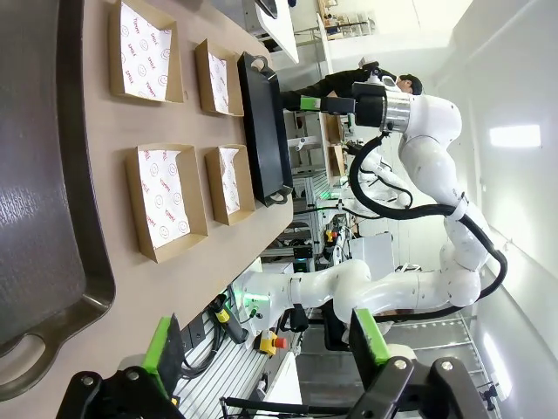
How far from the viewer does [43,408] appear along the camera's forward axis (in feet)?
0.645

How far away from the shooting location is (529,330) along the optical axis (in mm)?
2292

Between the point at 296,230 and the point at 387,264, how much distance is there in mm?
849

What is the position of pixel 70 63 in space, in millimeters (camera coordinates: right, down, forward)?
(-208, -156, 250)

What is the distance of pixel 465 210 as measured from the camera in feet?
1.886

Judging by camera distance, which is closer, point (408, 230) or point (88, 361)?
point (88, 361)

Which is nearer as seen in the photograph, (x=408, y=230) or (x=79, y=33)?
(x=79, y=33)

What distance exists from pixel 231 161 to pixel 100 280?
1.367 feet

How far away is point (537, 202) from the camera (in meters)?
2.106

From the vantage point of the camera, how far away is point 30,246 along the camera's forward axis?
0.223m

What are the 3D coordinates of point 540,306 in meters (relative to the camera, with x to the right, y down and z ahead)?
(2.441, 0.831, 2.065)

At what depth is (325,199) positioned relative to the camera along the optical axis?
278.0cm

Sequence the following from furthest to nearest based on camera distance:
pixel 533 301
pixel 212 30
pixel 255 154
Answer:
1. pixel 533 301
2. pixel 255 154
3. pixel 212 30

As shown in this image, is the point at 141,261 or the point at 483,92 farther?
the point at 483,92

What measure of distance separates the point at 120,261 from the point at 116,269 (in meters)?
0.012

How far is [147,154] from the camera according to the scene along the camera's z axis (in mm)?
396

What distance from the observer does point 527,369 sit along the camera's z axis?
2.193 m

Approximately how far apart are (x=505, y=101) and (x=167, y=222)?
3.358 meters

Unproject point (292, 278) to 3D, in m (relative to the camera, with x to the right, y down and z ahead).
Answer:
(0.061, 0.199, 1.000)

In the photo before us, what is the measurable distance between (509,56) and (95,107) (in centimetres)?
327.9

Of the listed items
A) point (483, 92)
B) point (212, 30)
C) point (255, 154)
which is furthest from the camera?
point (483, 92)

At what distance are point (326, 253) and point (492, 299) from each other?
8.414 ft

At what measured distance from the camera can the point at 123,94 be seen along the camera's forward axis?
348 mm
